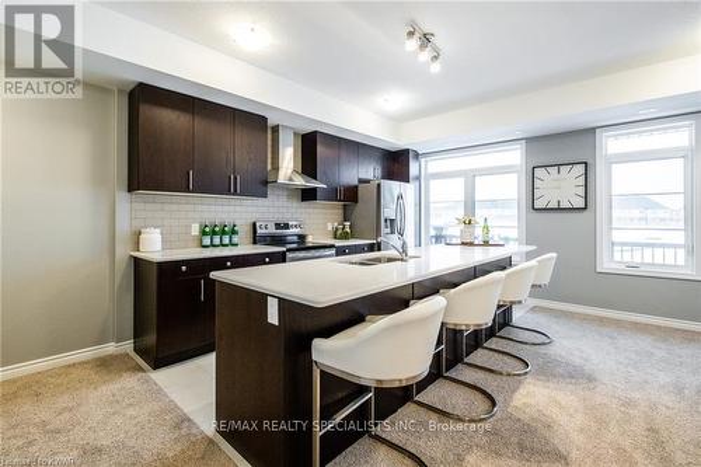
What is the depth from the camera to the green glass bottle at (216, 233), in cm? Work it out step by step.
Edge pixels: (216, 222), (215, 246)
Actual span across the line of sight ≈ 27.2 cm
Span in pixels = √((216 − 215)² + (246 − 222)²) = 24 px
Focal length ≈ 330 px
Depth = focal length × actual span ÷ span in pixels = 330 × 27.2 ÷ 24 = 374.0 cm
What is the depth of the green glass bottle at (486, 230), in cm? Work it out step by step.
Edge pixels: (486, 216), (486, 244)
Actual span across the line of sight ≈ 34.6 cm
Span in pixels = 244 − 216 = 28 px
Depth = focal length × actual span ÷ span in pixels = 330 × 34.6 ÷ 28 = 407.8 cm
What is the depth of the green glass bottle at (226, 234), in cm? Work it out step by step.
Edge pixels: (226, 222), (225, 246)
Actual span across the line of sight ≈ 26.7 cm
Span in pixels = √((226 − 225)² + (246 − 222)²) = 24 px
Depth = focal length × actual span ÷ span in pixels = 330 × 26.7 ÷ 24 = 367.1 cm
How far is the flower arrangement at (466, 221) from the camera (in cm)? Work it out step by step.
Edge pixels: (456, 220), (477, 220)
Actual span across the line of sight ≈ 26.5 cm
Span in pixels = 477 − 456 = 21 px
Depth = focal length × actual span ÷ span in pixels = 330 × 26.5 ÷ 21 = 416.4 cm
